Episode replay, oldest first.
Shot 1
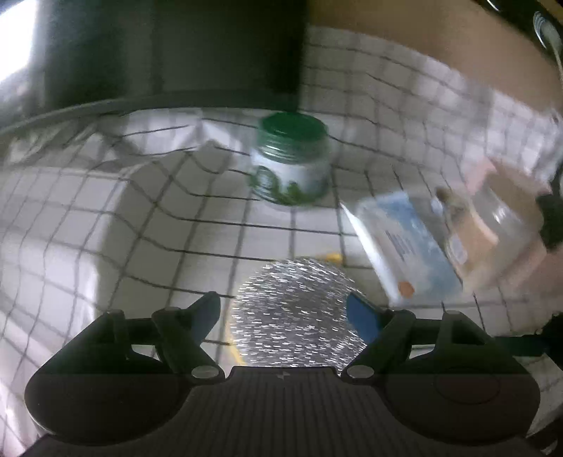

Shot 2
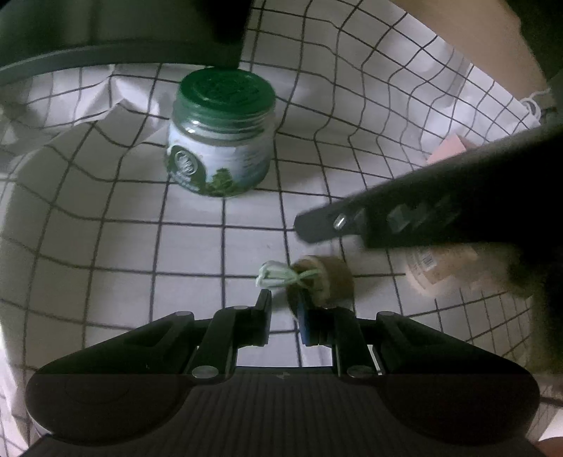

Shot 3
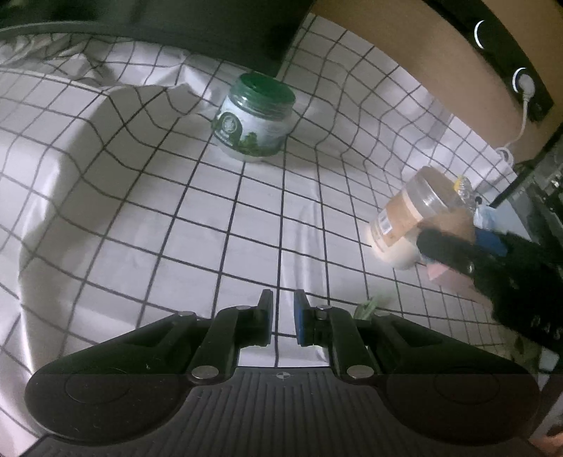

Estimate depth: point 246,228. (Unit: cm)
23.1
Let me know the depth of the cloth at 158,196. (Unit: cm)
20.9
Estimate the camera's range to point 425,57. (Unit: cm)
32.2
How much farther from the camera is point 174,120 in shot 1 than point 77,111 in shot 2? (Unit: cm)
13.2
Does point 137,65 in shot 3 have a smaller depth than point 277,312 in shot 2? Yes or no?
No.
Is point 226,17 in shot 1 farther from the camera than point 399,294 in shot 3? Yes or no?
No.
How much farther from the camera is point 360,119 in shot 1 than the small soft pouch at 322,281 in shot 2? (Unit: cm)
15.2
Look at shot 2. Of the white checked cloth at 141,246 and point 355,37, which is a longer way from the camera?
point 355,37
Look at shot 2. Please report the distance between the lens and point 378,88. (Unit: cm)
28.3
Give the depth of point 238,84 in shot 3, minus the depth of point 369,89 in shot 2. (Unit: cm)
-4.5
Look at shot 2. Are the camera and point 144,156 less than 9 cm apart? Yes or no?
No.
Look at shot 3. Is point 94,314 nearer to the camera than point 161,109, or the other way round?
point 94,314
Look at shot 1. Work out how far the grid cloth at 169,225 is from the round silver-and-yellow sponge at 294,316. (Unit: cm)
14.8
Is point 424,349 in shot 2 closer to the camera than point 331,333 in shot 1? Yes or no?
Yes.
